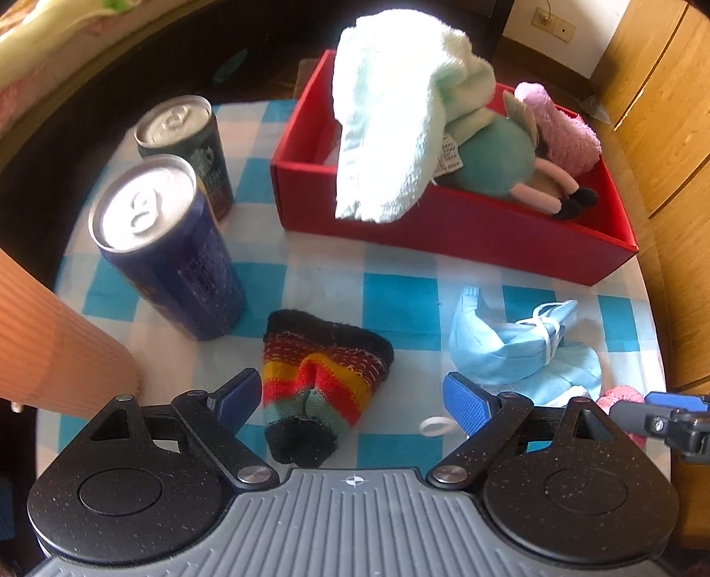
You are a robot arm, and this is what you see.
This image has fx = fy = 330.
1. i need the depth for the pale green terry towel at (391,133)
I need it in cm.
about 16.2 centimeters
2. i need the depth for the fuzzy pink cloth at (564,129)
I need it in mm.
about 192 millimeters
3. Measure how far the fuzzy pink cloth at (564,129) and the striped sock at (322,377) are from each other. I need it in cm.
about 24.8 centimeters
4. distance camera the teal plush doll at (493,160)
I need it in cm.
about 17.6 centimeters
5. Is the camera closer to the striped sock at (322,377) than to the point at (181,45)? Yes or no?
yes
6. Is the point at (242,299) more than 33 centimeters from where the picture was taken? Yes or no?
no
